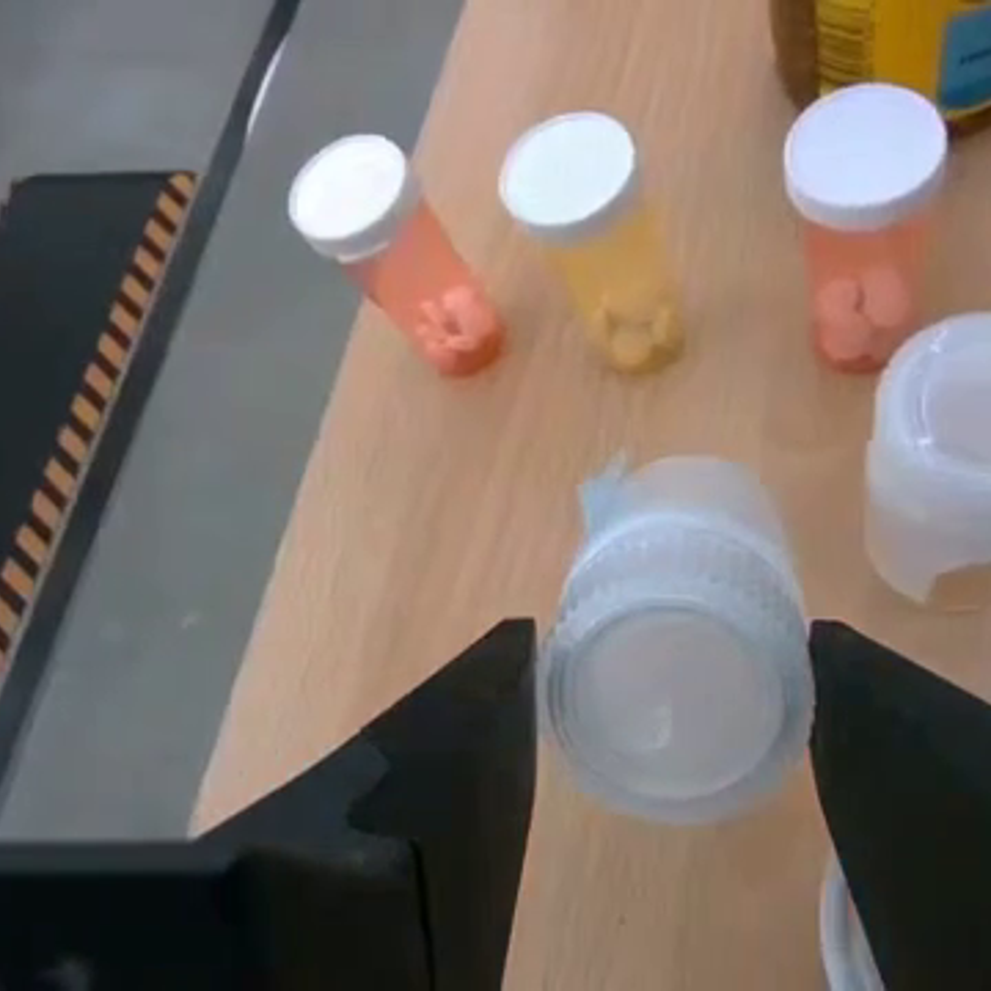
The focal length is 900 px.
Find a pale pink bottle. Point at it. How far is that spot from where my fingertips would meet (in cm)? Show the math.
Where the fingertips would meet: pixel (674, 659), depth ≈ 11.0 cm
Pale pink bottle: pixel (868, 141), depth ≈ 14.8 cm
Forward = object depth - fingertip depth = 14.8 - 11.0 = 3.8 cm
Right of the fingertips ≈ 3.6 cm
Down from the fingertips ≈ -7.9 cm
Distance = √(forward² + right² + down²) = √(3.8² + 3.6² + (-7.9)²) = 9.5 cm
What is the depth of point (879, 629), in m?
0.18
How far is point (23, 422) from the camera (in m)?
1.65
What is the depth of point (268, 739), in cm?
20.6
